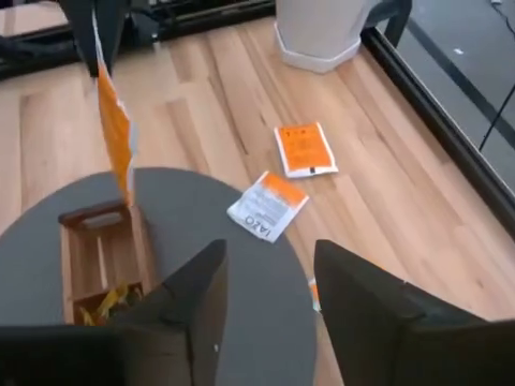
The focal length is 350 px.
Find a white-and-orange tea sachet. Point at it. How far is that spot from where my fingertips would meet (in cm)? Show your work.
Where the fingertips would meet: pixel (275, 255), depth ≈ 10.9 cm
White-and-orange tea sachet: pixel (307, 159), depth ≈ 43.3 cm
Forward = object depth − fingertip depth = 43.3 − 10.9 = 32.4 cm
Right of the fingertips ≈ 7.2 cm
Down from the fingertips ≈ -6.4 cm
Straight-line distance = √(forward² + right² + down²) = √(32.4² + 7.2² + (-6.4)²) = 33.8 cm
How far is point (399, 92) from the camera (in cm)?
49.3
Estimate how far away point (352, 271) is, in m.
0.081
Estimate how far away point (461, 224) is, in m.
0.394
